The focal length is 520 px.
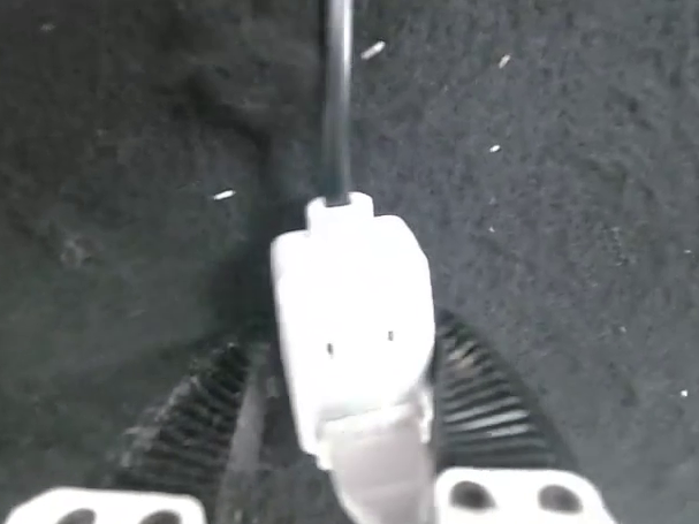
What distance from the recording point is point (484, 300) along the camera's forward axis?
0.423 ft

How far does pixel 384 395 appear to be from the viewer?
10.5cm

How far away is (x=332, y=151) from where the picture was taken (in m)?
0.102

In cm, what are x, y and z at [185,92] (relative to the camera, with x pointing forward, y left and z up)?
(9.3, 2.9, 3.0)

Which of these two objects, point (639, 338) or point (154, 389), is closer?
point (154, 389)

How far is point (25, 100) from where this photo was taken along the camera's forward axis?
0.087 meters

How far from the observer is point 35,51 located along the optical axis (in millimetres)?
84

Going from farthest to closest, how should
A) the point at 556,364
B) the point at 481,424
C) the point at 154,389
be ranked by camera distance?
1. the point at 556,364
2. the point at 154,389
3. the point at 481,424

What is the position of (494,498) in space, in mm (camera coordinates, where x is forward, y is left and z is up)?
(75, -21, -34)

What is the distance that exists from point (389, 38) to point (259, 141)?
31mm

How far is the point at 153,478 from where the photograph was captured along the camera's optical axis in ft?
0.261

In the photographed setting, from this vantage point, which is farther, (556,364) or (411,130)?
(556,364)

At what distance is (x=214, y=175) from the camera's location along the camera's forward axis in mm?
100

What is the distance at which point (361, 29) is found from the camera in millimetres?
97

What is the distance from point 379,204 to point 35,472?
0.095m

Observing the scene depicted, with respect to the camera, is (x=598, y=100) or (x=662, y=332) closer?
(x=598, y=100)

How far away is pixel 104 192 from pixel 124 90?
1.9cm

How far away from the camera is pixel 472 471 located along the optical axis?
0.080 metres

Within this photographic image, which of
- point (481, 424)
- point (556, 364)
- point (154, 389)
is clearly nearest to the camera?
point (481, 424)

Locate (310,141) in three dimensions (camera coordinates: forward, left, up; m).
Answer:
(0.102, 0.008, 0.024)

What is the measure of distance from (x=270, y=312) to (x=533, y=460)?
59 mm

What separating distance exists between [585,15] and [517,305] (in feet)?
0.218

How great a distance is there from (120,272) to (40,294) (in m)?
0.015
